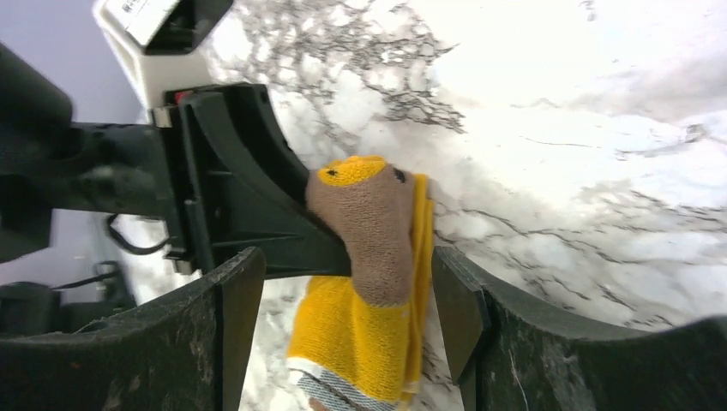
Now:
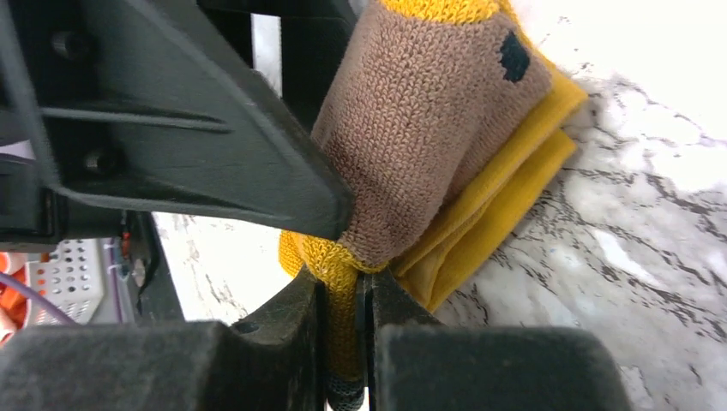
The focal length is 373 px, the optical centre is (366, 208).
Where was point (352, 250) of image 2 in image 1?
moved
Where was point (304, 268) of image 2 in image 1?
moved
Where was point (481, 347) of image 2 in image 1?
on the gripper
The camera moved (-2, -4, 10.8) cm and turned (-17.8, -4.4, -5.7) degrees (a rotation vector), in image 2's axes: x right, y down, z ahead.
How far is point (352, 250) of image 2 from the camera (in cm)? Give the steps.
Match in image 1: it moved, so can't triangulate
Depth by eye ≈ 10.0 cm
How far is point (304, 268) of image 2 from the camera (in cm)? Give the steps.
Match in image 1: it moved, so can't triangulate
Depth by eye ≈ 11.2 cm
